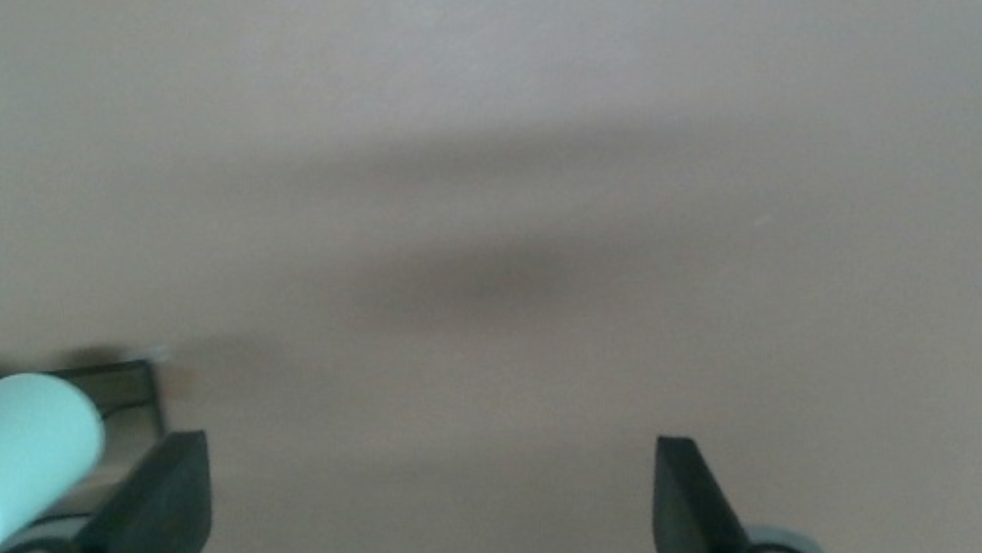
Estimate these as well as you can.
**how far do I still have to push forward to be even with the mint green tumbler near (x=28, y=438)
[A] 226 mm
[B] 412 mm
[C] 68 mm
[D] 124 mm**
[A] 226 mm

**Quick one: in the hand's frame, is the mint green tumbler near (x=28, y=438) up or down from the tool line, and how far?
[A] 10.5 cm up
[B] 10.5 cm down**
[B] 10.5 cm down

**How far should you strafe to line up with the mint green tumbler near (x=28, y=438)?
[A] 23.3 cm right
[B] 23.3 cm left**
[B] 23.3 cm left

